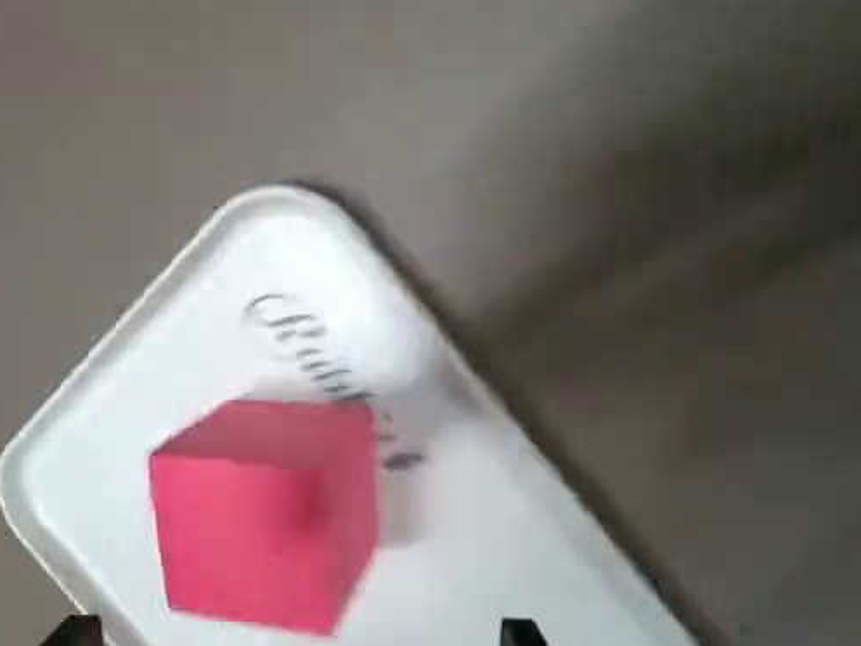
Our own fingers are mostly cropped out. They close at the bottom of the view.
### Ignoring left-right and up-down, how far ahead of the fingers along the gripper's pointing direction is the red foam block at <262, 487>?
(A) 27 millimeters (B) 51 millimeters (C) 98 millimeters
B

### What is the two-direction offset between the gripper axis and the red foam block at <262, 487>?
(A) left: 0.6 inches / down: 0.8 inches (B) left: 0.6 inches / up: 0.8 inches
B

